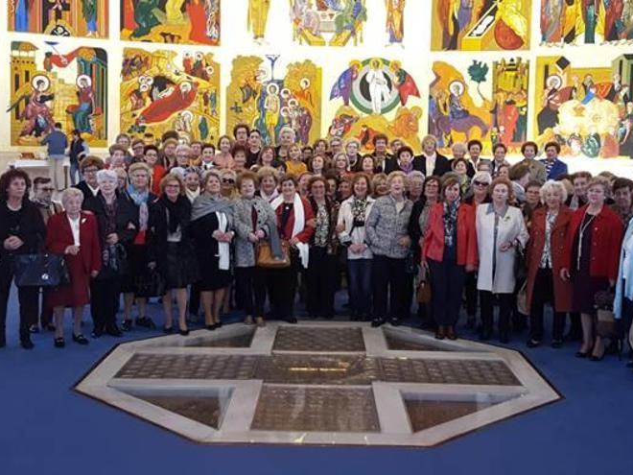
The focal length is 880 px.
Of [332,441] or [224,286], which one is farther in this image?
[224,286]

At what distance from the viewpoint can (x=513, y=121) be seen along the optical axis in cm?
2019

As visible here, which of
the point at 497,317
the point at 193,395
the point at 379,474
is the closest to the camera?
the point at 379,474

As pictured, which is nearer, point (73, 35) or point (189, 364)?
point (189, 364)

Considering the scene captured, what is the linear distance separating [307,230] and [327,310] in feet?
3.97

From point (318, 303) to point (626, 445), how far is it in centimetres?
527

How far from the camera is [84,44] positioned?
764 inches

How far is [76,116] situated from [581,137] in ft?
36.4

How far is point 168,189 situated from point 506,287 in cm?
390

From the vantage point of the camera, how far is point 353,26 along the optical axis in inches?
835

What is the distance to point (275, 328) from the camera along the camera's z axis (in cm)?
1024

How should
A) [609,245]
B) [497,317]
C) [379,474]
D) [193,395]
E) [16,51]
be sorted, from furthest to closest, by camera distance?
[16,51] → [497,317] → [609,245] → [193,395] → [379,474]

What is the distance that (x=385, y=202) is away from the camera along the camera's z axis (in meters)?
10.3

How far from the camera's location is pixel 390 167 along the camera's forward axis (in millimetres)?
13299

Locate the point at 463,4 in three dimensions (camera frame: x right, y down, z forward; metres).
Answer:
(3.46, -5.47, 20.61)

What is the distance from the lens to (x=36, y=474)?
565 centimetres

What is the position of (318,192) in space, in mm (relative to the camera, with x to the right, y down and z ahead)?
(29, -545, 10626)

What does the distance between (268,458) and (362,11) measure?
16.8 meters

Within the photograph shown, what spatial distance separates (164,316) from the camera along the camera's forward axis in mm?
10830

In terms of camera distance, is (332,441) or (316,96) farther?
(316,96)

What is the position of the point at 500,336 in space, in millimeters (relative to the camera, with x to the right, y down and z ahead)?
(2072, 1115, 9896)

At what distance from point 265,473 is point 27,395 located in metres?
2.71

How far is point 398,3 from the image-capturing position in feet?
69.2
